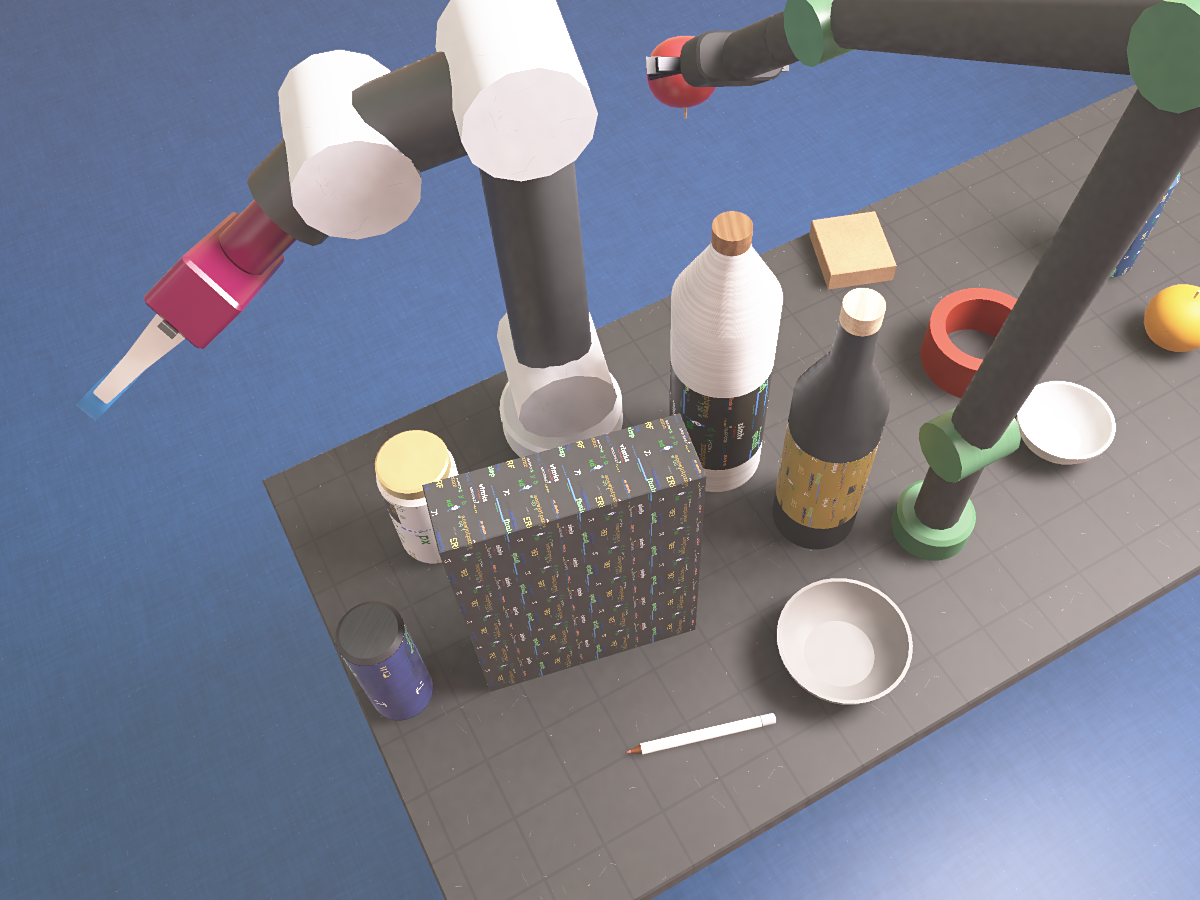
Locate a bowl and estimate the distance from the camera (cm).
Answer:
(1065, 423), 105.6 cm

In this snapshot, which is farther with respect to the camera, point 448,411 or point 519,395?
point 448,411

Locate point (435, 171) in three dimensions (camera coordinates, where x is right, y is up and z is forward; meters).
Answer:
(-0.371, 0.628, 2.463)

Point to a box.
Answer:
(574,549)

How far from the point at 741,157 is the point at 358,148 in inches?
71.90

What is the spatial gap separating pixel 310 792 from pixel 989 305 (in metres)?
1.26

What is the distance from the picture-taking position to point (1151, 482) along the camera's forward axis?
102.1 centimetres

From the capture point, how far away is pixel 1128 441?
104.6 centimetres

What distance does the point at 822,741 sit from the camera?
0.91 m

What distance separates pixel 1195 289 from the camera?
106.5 centimetres

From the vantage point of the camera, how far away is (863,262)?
1.15 m

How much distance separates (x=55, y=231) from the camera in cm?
241.6

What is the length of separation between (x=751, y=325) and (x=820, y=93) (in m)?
1.90

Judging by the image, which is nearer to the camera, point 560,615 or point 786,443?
point 560,615

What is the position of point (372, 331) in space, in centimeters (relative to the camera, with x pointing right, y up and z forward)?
(-46.3, 24.1, 222.3)

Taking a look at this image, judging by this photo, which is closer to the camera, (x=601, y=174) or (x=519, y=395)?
(x=519, y=395)

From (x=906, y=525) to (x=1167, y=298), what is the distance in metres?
0.37

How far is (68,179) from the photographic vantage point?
2504mm

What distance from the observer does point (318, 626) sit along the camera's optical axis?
6.161ft
